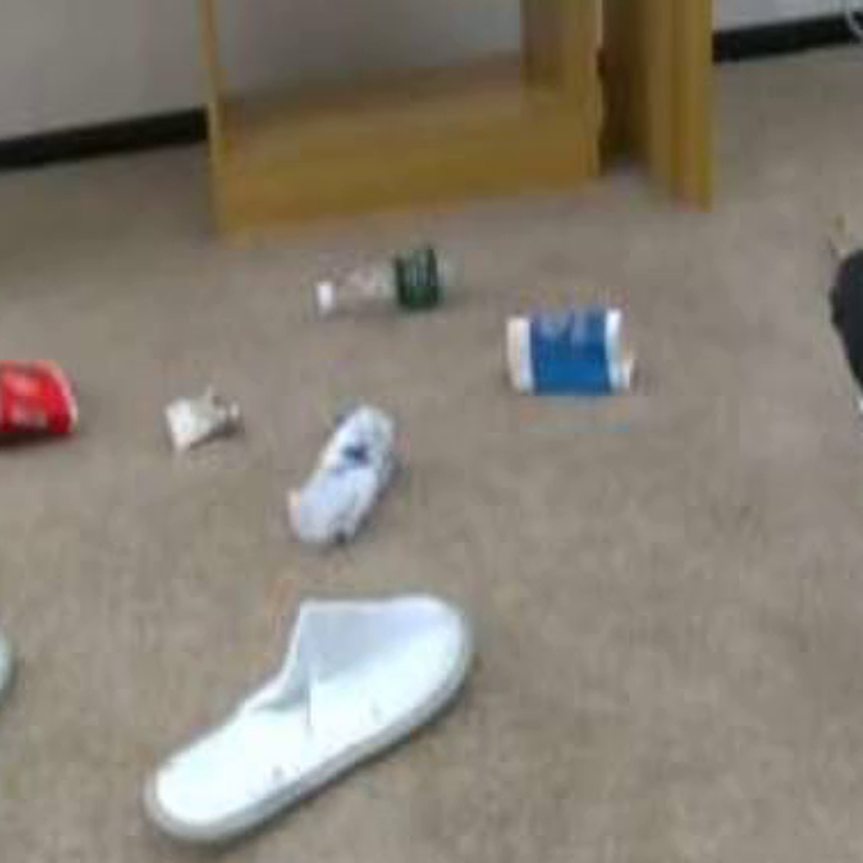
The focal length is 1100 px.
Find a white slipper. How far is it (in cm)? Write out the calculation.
Position in the image: (371, 667)
Endpoints: (147, 794), (455, 609)
Span in the image = √((455 − 147)² + (794 − 609)²) = 359 px
Real span ≈ 24.5 cm
Distance = focal length × real span / span in the image = 1100 × 24.5 / 359 = 75.1 cm
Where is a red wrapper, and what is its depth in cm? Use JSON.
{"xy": [21, 399], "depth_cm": 117.2}
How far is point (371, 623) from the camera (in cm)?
79.6
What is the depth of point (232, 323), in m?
1.38
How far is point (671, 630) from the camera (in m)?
0.83
